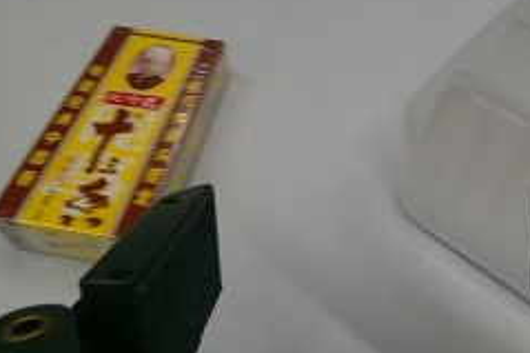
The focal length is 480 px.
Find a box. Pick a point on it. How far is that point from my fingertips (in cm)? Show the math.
Where the fingertips would meet: pixel (374, 207), depth ≈ 11.2 cm
Box: pixel (109, 158), depth ≈ 19.7 cm
Forward = object depth - fingertip depth = 19.7 - 11.2 = 8.5 cm
Right of the fingertips ≈ -10.2 cm
Down from the fingertips ≈ -1.5 cm
Distance = √(forward² + right² + down²) = √(8.5² + (-10.2)² + (-1.5)²) = 13.4 cm
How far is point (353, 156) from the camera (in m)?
0.240
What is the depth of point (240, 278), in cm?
19.8
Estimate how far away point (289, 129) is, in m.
0.247
